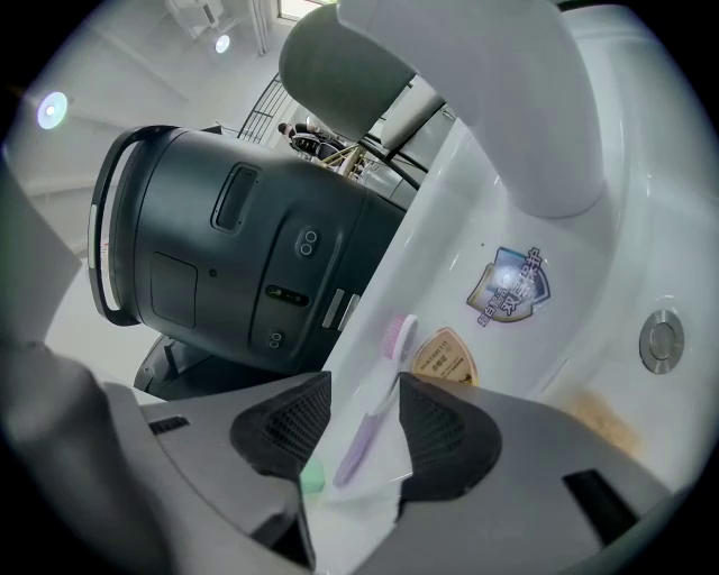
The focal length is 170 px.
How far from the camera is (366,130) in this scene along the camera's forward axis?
1.299ft

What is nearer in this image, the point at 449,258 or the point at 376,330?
the point at 449,258

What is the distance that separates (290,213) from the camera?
28.3 cm

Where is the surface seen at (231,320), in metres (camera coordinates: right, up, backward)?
(-0.275, -0.072, -0.306)

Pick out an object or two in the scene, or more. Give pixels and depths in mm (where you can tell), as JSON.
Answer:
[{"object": "blue sticker", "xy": [508, 285], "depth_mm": 68}, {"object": "sink", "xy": [629, 203]}]

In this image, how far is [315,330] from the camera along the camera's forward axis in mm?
370

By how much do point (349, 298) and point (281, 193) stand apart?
249 millimetres

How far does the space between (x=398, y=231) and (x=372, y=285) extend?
0.139ft

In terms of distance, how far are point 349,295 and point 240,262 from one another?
8.99 inches

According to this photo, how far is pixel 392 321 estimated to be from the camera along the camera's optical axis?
0.372 ft

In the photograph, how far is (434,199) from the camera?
0.097 metres

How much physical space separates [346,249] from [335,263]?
35mm

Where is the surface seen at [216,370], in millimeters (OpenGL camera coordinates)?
(-531, -305, -471)

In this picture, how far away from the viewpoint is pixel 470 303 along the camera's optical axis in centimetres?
8.3

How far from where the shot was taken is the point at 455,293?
0.297 ft

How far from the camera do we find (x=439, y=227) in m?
0.097

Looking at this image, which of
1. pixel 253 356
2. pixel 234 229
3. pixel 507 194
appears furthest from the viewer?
pixel 253 356

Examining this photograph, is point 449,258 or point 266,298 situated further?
point 266,298
